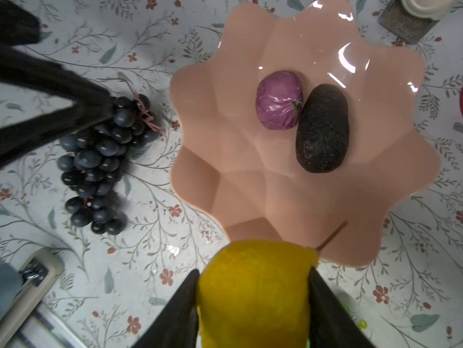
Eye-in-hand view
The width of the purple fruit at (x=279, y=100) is 4.8 centimeters.
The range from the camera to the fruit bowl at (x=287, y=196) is 22.5 centimeters.
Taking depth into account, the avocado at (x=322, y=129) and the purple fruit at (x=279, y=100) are 4.9 centimeters apart.
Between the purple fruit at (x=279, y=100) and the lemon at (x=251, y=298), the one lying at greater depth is the purple fruit.
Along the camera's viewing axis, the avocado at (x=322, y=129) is 18.6 centimeters out.
